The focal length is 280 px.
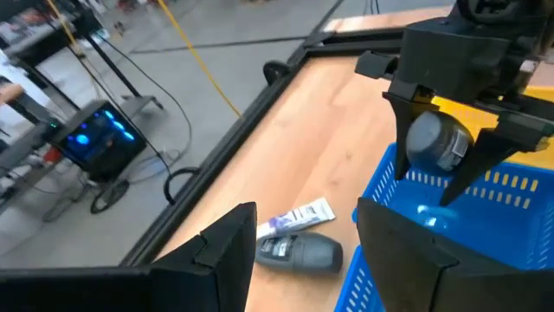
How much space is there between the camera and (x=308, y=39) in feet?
2.168

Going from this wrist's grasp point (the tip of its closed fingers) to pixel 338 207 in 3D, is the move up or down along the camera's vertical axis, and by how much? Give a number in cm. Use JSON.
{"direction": "down", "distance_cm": 4.3}

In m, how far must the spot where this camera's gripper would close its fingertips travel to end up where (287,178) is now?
0.311

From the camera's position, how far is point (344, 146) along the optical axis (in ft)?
1.387

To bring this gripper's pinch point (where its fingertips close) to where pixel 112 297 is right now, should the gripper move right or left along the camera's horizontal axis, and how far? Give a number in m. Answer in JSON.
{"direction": "left", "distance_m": 0.032}

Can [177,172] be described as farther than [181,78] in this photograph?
No

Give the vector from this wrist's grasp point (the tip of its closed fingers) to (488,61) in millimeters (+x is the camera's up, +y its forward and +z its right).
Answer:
(66, 26, 93)

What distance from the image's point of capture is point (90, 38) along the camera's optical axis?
8.013ft

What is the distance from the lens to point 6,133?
2158 mm

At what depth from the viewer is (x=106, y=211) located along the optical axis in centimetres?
197.6

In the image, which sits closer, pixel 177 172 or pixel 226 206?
pixel 226 206

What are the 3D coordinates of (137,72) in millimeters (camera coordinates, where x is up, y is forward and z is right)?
(1200, 3872, -1976)

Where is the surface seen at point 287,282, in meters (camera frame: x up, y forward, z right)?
(-0.139, 0.315, 0.010)

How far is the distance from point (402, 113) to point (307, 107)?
0.999 feet

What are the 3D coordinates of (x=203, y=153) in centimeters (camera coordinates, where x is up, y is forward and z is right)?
(3.5, 202.0, -54.3)

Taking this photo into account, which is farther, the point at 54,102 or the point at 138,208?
the point at 54,102

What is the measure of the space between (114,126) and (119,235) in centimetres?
89.7

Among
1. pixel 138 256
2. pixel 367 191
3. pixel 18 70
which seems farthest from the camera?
pixel 18 70

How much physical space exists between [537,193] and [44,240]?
105.46 inches

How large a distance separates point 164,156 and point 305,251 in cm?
211.9

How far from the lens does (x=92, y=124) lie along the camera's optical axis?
2060 millimetres

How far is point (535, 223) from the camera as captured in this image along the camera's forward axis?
0.852 feet

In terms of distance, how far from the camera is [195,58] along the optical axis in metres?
3.441

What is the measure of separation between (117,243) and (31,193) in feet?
5.090

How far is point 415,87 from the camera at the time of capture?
21.2cm

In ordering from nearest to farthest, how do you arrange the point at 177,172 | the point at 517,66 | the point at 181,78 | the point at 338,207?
the point at 517,66, the point at 338,207, the point at 177,172, the point at 181,78

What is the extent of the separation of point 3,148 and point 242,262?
2666mm
